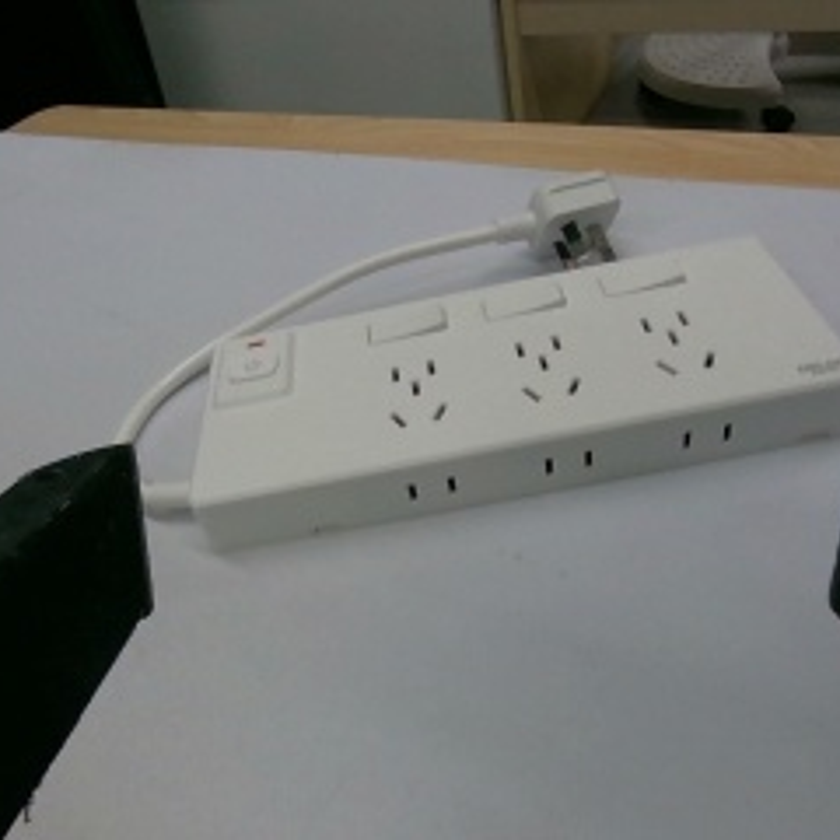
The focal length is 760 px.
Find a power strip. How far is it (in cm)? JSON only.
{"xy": [523, 397], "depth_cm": 24.7}
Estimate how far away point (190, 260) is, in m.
0.402
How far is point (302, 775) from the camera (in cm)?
19.6
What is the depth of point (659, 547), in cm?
22.6
